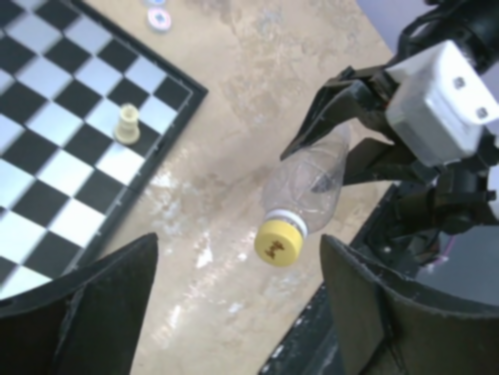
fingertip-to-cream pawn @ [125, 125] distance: 200 mm.
